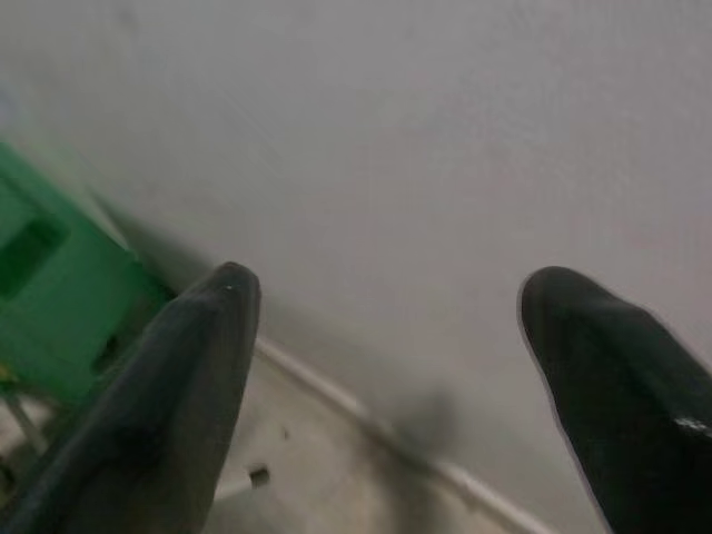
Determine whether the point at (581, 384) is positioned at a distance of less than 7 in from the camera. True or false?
True

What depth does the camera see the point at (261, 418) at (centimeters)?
Estimated at 86.8 cm.

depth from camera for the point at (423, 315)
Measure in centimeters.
Close to 37.3 cm.

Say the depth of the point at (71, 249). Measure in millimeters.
857 mm or so.

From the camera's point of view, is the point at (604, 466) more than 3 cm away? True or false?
True

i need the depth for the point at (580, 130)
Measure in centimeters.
It's 17.4 cm away.

